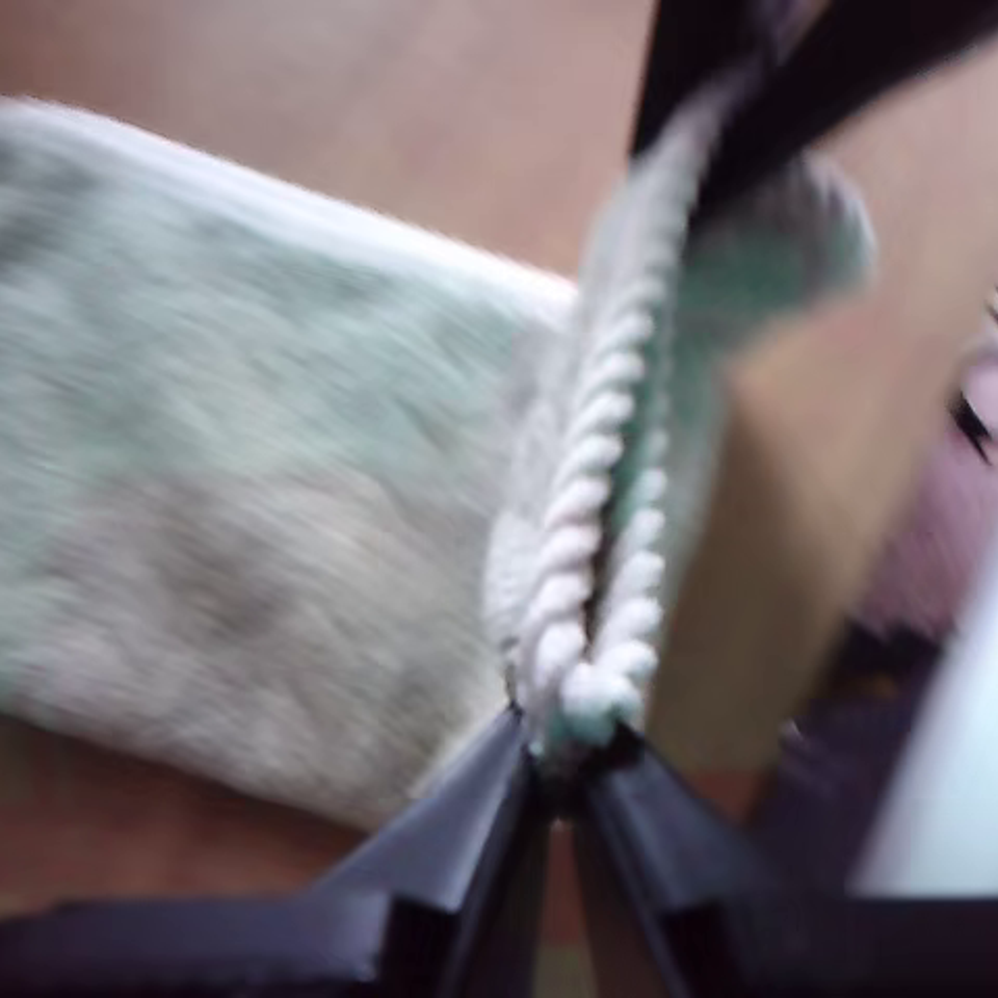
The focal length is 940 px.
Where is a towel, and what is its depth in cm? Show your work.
Pixel: (190, 410)
Edges: (91, 739), (272, 181)
Apparent size = sqrt((272 - 91)**2 + (739 - 181)**2) = 587 px
Actual size ~ 13.5 cm
Distance = focal length * actual size / apparent size = 940 * 13.5 / 587 = 21.6 cm
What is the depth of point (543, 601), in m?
0.108
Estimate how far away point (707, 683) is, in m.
0.214
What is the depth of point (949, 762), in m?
0.214
